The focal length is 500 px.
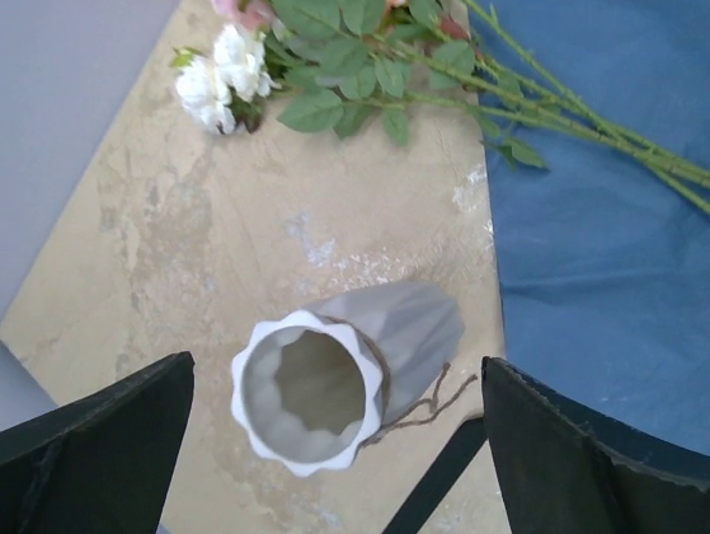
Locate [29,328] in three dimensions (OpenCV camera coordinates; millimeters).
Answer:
(-387, 73, 587)

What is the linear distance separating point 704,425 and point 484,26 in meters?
0.353

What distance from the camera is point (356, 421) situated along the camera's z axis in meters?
0.230

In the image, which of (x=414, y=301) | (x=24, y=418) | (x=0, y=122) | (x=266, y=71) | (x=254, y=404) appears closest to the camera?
(x=254, y=404)

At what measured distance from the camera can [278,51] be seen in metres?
0.411

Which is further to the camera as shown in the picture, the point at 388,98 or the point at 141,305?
the point at 141,305

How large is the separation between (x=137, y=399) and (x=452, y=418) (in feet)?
1.171

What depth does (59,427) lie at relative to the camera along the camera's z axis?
0.289 ft

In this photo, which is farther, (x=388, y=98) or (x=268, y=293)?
(x=268, y=293)

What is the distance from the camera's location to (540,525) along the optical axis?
0.098 m

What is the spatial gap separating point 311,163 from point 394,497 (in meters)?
0.316

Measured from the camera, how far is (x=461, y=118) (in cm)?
42.0

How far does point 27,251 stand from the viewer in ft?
1.863

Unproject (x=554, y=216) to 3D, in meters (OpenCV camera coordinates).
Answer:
(0.160, -0.040, 0.394)

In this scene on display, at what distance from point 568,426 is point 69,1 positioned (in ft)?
1.700

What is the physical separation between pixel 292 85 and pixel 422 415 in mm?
315

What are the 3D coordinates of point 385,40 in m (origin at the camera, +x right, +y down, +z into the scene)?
(0.024, -0.176, 0.388)

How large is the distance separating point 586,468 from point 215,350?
463 mm

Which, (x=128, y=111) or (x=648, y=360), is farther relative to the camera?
(x=128, y=111)

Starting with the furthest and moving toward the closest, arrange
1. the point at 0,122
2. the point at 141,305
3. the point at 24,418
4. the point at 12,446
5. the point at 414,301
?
the point at 24,418 > the point at 141,305 > the point at 0,122 > the point at 414,301 > the point at 12,446

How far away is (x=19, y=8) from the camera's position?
1.346ft

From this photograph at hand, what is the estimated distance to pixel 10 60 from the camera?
0.430m

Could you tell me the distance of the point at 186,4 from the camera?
51.1cm
